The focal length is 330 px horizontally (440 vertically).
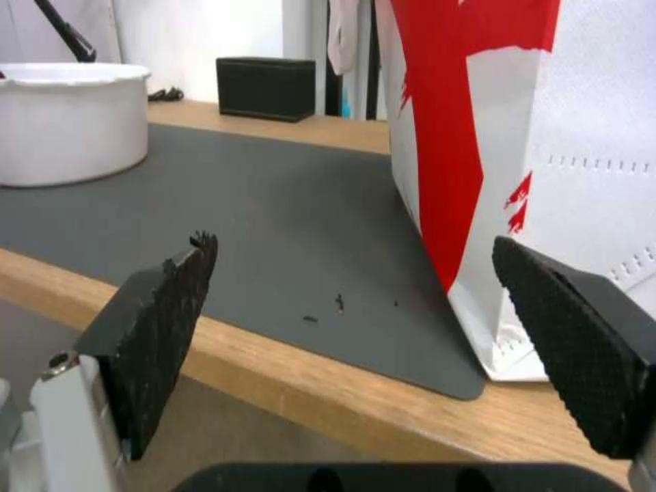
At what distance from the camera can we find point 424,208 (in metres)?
0.243

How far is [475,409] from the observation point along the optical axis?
189 millimetres

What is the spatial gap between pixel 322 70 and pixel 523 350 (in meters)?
0.998

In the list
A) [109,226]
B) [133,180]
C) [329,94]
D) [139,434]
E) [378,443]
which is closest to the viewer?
[139,434]

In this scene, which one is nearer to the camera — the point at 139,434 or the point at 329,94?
the point at 139,434

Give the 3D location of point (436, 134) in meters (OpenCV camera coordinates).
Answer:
(0.069, -0.054, 0.210)

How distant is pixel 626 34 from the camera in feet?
0.467

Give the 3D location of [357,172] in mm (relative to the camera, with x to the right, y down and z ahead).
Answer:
(43, -84, 501)

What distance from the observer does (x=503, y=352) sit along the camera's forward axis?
0.632 feet

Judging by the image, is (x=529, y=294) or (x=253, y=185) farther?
(x=253, y=185)

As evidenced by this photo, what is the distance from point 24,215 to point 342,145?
0.464m

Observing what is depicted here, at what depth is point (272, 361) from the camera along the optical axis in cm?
21.4

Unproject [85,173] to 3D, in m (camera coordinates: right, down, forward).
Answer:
(-0.307, -0.070, 0.411)

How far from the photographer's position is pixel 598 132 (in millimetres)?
156

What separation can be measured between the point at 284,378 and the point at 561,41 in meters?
0.194

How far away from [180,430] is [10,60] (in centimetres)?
105.2

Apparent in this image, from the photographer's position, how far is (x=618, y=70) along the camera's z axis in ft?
0.482

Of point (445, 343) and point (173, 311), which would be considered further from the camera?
point (445, 343)

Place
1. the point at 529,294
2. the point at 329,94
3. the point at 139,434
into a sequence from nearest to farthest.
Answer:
the point at 139,434 → the point at 529,294 → the point at 329,94

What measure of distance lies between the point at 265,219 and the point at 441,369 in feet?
0.762

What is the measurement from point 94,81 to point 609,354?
0.466m

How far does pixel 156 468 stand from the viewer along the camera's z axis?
1043 millimetres

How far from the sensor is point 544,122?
154 mm
